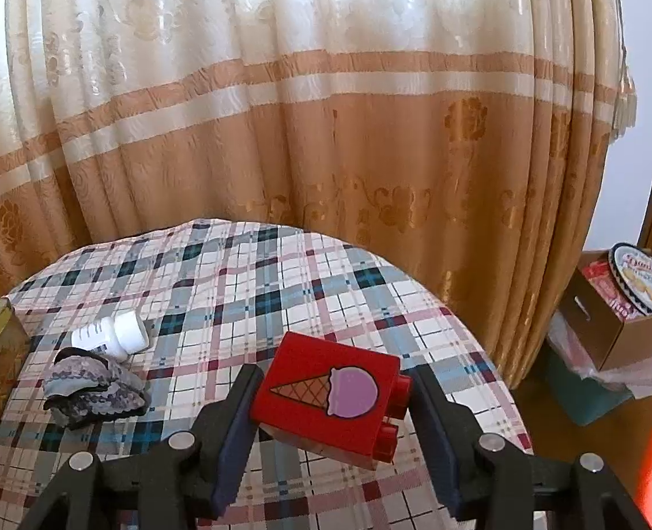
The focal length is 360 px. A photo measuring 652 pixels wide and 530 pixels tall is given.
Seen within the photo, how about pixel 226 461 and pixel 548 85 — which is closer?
pixel 226 461

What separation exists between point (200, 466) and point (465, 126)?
60.6 centimetres

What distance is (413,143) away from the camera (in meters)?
0.506

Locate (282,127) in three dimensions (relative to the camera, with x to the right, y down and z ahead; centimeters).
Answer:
(-5.8, -18.3, 44.5)

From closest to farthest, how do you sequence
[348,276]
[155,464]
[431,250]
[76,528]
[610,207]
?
[76,528]
[155,464]
[348,276]
[431,250]
[610,207]

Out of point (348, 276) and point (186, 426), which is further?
point (348, 276)

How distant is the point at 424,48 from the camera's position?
0.420 m

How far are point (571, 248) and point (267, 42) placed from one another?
627 mm

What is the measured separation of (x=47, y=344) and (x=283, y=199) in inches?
14.13

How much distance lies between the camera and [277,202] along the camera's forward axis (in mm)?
495

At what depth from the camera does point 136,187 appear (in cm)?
42.0

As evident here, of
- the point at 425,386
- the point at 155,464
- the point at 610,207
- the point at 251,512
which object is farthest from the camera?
the point at 610,207

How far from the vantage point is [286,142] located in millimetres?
456

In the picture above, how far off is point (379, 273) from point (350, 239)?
0.311 metres

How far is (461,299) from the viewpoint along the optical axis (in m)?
0.688

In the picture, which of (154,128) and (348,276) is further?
(154,128)

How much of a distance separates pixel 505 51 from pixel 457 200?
0.284 m

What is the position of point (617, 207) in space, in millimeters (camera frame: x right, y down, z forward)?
(815, -173, 738)

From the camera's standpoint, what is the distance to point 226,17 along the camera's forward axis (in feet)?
1.032

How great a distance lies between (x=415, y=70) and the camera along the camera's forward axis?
44.0cm

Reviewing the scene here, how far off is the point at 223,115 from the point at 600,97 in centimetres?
58.7

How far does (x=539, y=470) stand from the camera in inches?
2.45

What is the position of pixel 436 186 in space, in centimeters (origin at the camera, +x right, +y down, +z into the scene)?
(18.7, -13.4, 57.2)
